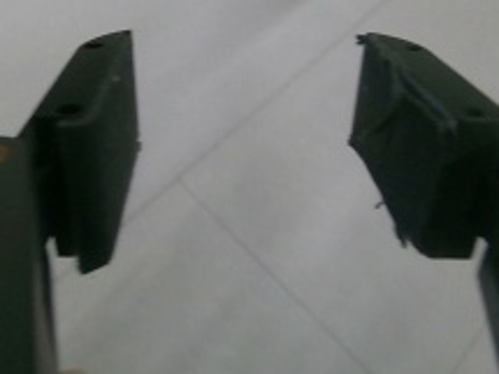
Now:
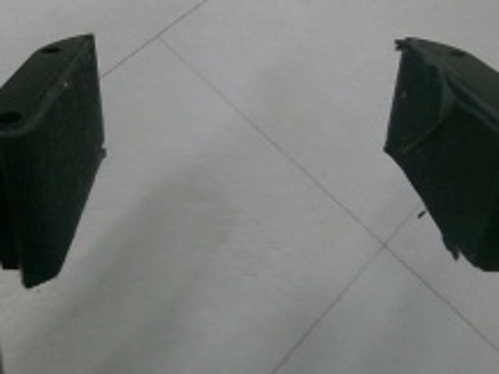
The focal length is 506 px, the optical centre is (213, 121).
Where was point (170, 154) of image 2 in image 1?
[197, 316]
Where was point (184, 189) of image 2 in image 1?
[212, 357]
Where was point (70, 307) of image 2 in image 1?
out of view
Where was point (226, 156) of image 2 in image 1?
[254, 318]
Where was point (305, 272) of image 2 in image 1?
out of view
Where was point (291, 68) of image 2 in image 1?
[318, 214]
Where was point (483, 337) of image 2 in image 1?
out of view
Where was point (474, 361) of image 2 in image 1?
out of view
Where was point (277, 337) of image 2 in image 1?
out of view
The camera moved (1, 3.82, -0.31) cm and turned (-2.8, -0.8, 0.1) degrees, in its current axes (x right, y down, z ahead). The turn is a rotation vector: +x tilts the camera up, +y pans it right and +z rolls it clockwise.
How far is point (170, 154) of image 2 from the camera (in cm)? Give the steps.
Same point in image 1: (197, 316)
Lens distortion: small
Without the rotation = (197, 316) rotated by (2.8, 0.8, -0.1) degrees = (205, 288)
Shift in y = 288 − 154 = 134 px
Pixels from centre = 288 − 121 = 167 px
Depth = (focal length × move down − pixels from centre × move ahead) ÷ shift = (506 × 3.82 − 167 × (-0.31)) ÷ 134 = (1932.92 − (-51.77)) ÷ 134 = 1984.69 ÷ 134 = 14.8 cm
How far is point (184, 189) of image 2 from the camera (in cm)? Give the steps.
Same point in image 1: (212, 357)
Lens distortion: small
Without the rotation = (212, 357) rotated by (2.8, 0.8, -0.1) degrees = (219, 328)
Shift in y = 328 − 189 = 139 px
Pixels from centre = 328 − 121 = 207 px
Depth = (focal length × move down − pixels from centre × move ahead) ÷ shift = (506 × 3.82 − 207 × (-0.31)) ÷ 139 = (1932.92 − (-64.17)) ÷ 139 = 1997.09 ÷ 139 = 14.4 cm
